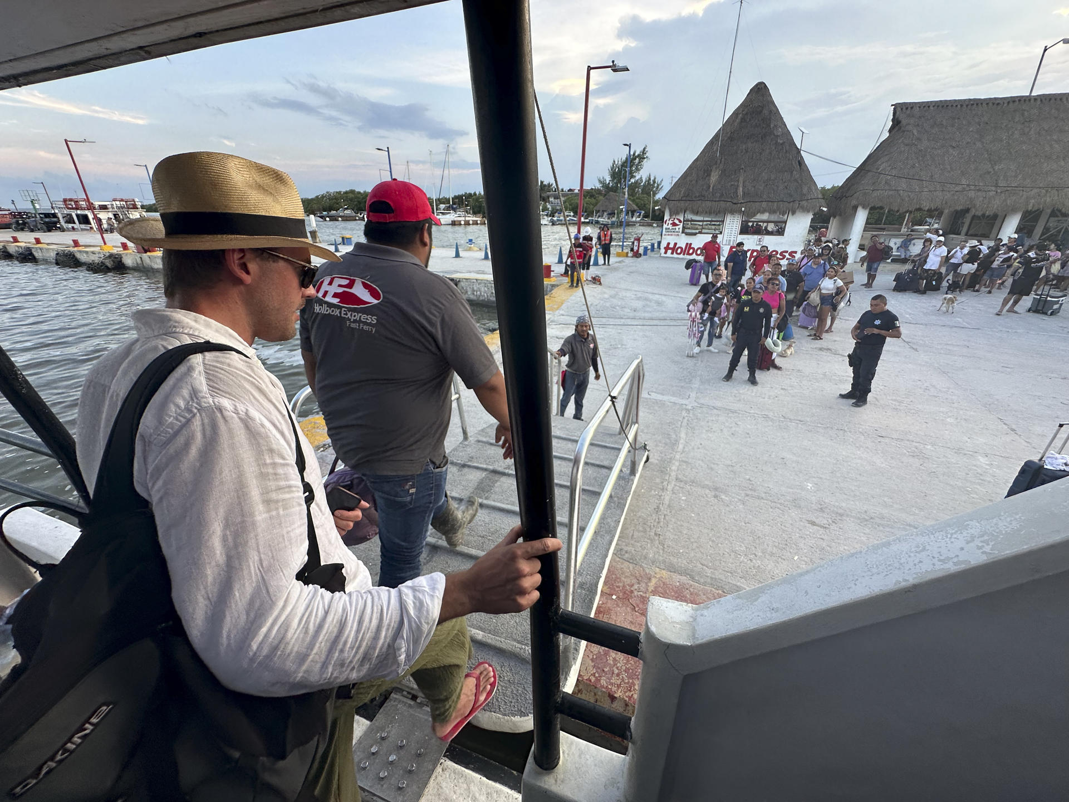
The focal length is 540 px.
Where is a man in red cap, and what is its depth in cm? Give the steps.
Pixel: (397, 373)
Opposite edges: (377, 184), (416, 575)
Size in pixels = √((416 − 377)² + (575 − 184)²) = 393 px
True size ≈ 102.1 cm
Depth = focal length × true size / size in pixels = 540 × 102.1 / 393 = 140.3 cm
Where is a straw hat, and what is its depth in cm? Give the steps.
Pixel: (221, 206)
Opposite edges: (119, 224), (303, 213)
Size in pixels = √((303 − 119)² + (224 − 213)²) = 184 px
True size ≈ 28.6 cm
Depth = focal length × true size / size in pixels = 540 × 28.6 / 184 = 83.9 cm
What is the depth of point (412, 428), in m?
1.414
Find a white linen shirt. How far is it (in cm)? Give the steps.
Pixel: (247, 521)
Opposite edges: (135, 312), (353, 681)
Size in pixels = √((353 − 135)² + (681 − 312)²) = 429 px
True size ≈ 55.4 cm
Depth = focal length × true size / size in pixels = 540 × 55.4 / 429 = 69.7 cm
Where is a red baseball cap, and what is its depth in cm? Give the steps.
Pixel: (399, 203)
Opposite edges: (368, 198), (441, 220)
Size in pixels = √((441 − 368)² + (220 − 198)²) = 76 px
True size ≈ 20.1 cm
Depth = focal length × true size / size in pixels = 540 × 20.1 / 76 = 142.8 cm
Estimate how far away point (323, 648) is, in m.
0.717
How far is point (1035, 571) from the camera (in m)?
0.651
